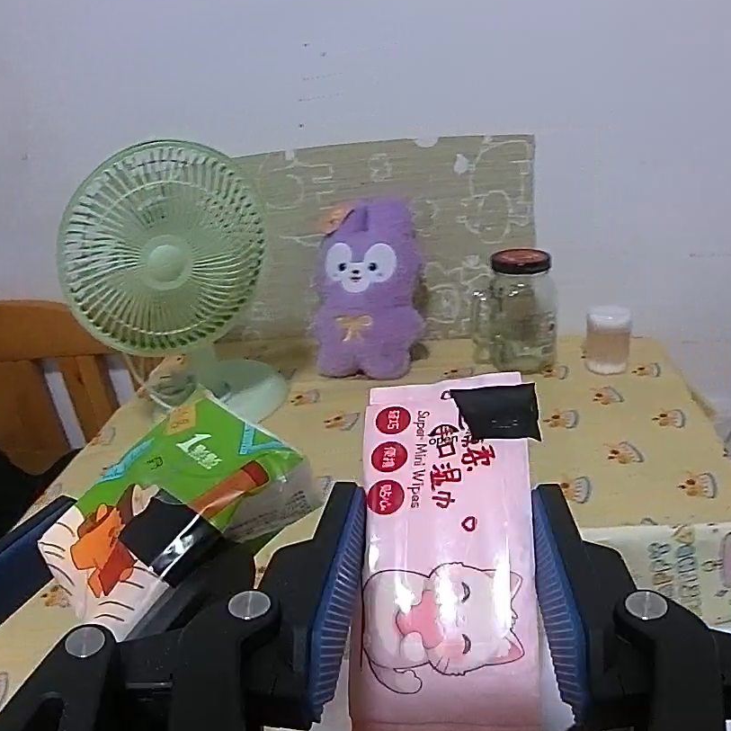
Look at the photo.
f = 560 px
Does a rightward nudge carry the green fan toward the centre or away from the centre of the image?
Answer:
Toward the centre.
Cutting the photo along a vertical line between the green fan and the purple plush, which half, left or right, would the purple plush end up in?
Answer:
Right.
